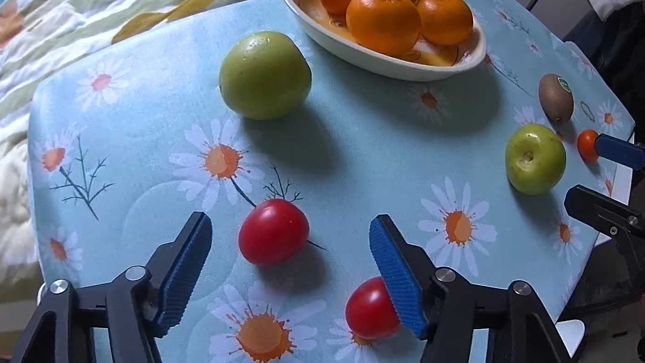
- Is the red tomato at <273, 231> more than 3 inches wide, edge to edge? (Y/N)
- N
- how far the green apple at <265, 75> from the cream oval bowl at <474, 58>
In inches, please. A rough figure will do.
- 7 inches
